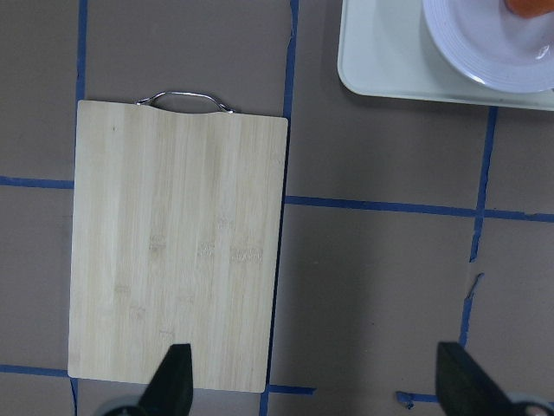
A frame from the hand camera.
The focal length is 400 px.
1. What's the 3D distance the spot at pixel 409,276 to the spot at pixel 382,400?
16.5 centimetres
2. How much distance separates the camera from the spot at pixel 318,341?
50.1 centimetres
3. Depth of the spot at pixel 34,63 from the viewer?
46.4 centimetres
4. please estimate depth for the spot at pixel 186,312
48.4 centimetres
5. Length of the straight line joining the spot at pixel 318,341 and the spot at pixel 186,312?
16.7 centimetres
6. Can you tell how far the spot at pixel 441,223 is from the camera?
48.4 centimetres
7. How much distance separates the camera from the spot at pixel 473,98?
46.5 centimetres
